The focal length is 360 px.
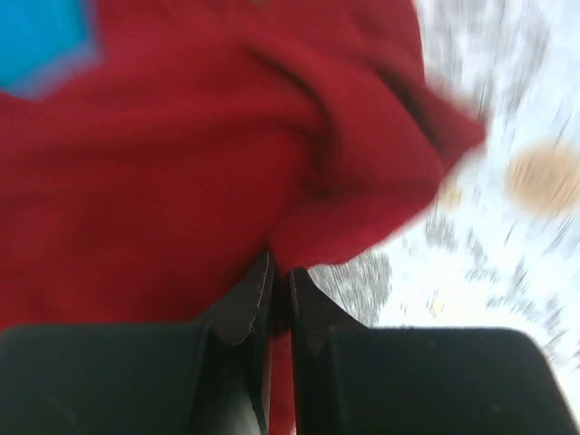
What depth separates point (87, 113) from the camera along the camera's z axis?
173 millimetres

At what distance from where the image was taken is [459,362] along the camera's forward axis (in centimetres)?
3.2

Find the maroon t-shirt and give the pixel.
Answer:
(182, 163)

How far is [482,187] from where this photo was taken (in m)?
0.200

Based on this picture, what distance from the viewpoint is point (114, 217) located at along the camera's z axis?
0.175 metres

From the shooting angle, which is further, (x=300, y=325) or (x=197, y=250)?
(x=197, y=250)

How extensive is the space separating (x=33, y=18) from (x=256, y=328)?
0.183 metres

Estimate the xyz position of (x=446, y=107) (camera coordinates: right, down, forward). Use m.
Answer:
(0.075, -0.052, 0.163)

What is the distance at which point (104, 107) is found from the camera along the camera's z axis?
0.565 ft

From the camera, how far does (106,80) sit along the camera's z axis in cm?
17.3

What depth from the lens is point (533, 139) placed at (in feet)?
0.639

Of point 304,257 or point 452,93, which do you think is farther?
point 452,93

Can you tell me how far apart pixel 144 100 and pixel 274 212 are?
0.273ft

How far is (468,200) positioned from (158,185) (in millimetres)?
170

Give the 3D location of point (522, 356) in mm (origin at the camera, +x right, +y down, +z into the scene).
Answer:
(22, 12, 32)

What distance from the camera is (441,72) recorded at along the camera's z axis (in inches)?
7.90

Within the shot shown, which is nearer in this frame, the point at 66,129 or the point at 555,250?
the point at 66,129

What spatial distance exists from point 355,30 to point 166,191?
0.398ft
